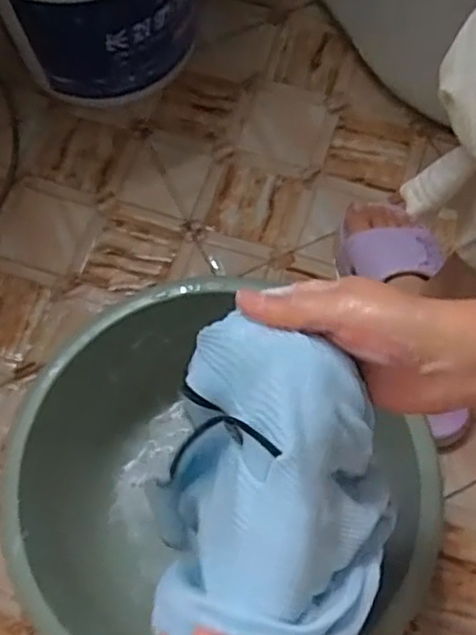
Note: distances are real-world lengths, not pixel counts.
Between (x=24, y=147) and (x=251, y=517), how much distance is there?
1.988ft

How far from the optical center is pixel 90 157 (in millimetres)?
780

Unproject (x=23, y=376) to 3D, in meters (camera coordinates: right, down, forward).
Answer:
(-0.223, 0.061, 0.687)

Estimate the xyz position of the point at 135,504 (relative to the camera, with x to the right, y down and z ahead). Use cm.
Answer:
(-9.8, 17.8, 63.0)

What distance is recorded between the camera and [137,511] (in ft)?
2.061

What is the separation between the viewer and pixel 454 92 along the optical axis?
41.7cm

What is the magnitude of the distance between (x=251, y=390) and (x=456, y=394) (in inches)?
4.10

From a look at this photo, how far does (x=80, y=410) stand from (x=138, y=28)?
39.9cm

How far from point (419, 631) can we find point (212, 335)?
1.364ft

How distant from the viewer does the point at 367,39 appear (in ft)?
2.635

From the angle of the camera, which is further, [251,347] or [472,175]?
[472,175]

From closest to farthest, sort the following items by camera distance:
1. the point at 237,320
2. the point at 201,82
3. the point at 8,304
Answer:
the point at 237,320, the point at 8,304, the point at 201,82

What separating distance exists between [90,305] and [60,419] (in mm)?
138

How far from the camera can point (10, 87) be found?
81.2cm

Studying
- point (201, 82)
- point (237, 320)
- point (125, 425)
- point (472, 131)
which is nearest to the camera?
point (237, 320)

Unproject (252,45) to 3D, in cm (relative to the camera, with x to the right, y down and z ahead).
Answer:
(1.8, -33.8, 83.6)

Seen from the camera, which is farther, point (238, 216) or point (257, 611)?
point (238, 216)

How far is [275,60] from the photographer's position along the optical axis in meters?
0.823

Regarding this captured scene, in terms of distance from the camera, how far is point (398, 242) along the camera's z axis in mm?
672

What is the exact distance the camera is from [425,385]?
33.7 cm

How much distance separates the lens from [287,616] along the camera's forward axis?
1.058 ft

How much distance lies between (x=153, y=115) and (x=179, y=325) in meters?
0.286

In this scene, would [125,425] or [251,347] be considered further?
[125,425]
